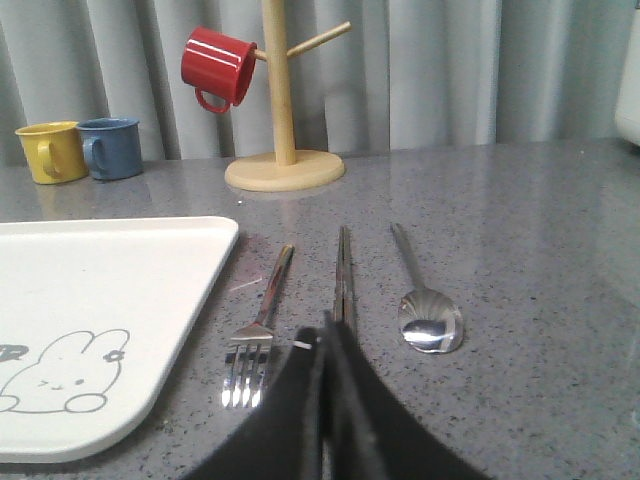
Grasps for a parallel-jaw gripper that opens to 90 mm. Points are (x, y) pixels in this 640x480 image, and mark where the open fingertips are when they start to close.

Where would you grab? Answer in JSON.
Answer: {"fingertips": [[239, 325], [298, 334]]}

